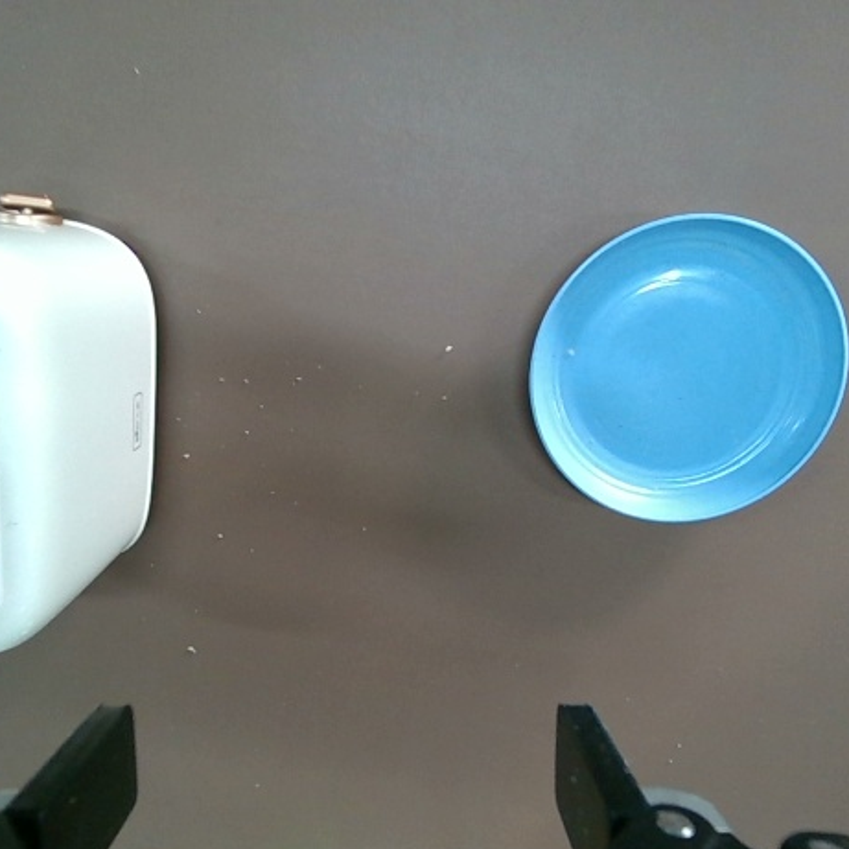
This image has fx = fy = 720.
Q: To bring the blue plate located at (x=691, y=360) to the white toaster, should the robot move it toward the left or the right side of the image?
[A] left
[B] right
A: A
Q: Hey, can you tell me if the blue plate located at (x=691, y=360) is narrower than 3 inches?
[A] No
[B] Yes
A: A
